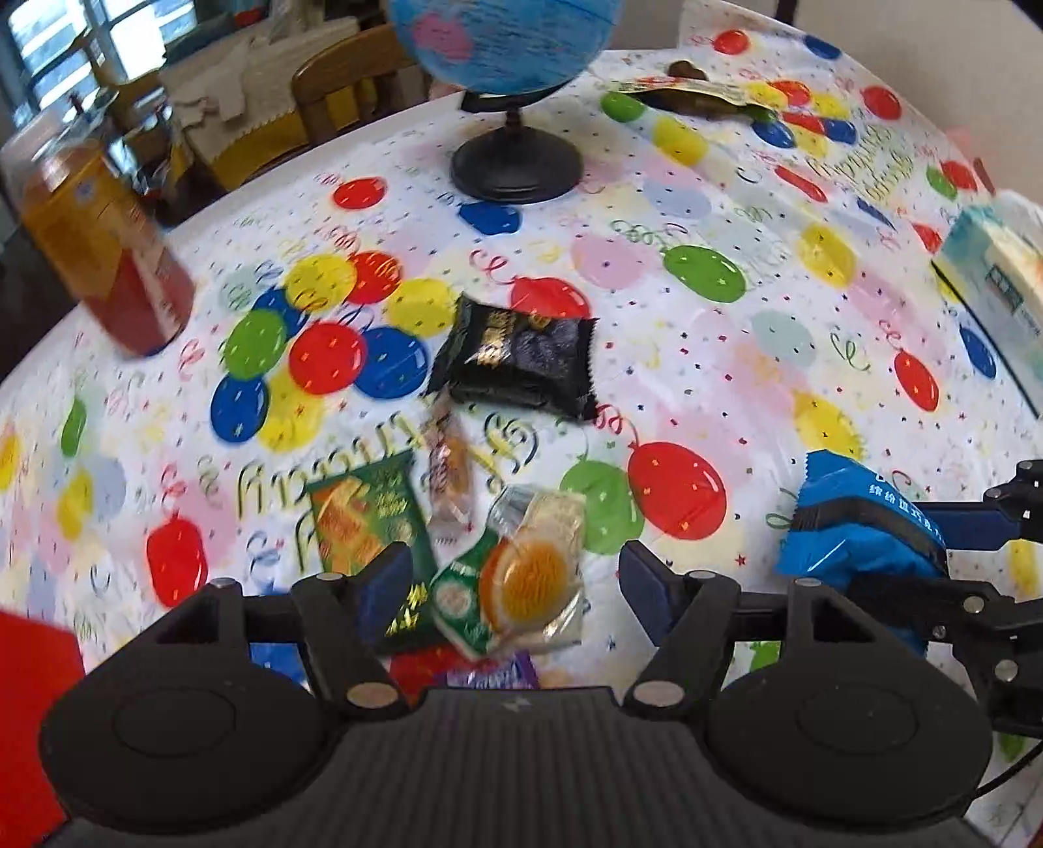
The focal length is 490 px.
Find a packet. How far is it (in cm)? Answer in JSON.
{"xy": [497, 354], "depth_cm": 21.0}
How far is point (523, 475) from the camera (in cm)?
21.4
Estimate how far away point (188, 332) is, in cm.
26.9
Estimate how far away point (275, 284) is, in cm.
28.0
